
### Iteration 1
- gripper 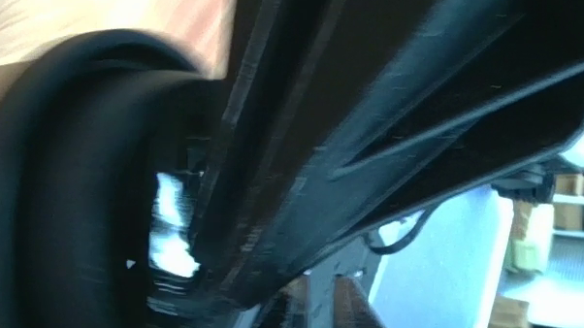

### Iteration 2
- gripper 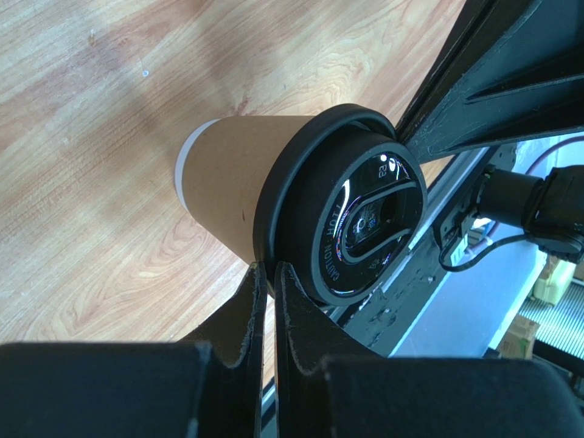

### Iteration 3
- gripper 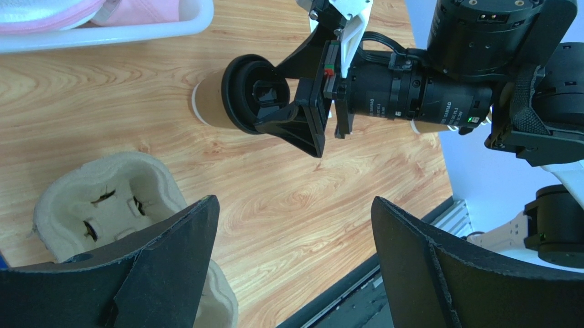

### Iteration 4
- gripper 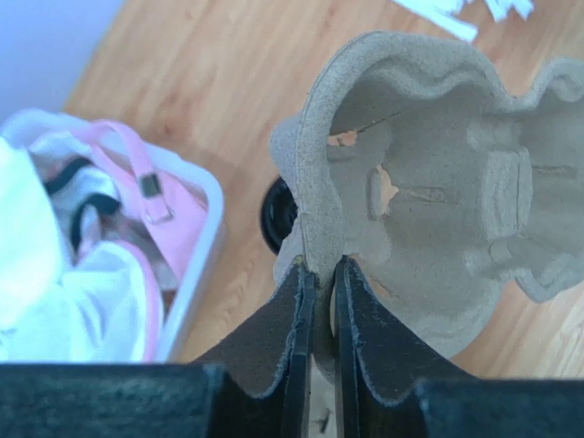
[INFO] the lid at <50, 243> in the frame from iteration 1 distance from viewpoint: 11.4 centimetres
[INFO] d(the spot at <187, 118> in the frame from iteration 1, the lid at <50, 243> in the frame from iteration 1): 3.6 centimetres
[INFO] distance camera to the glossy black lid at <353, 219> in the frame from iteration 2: 14.8 centimetres
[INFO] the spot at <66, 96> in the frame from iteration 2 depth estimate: 16.1 centimetres
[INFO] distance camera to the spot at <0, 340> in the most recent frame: 52.7 centimetres
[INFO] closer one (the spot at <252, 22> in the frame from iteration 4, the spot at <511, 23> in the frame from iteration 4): the spot at <511, 23> in the frame from iteration 4
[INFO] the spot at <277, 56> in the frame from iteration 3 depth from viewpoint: 50.5 centimetres
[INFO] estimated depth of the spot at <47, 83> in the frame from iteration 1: 12.2 centimetres
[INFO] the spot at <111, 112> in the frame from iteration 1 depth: 12.3 centimetres
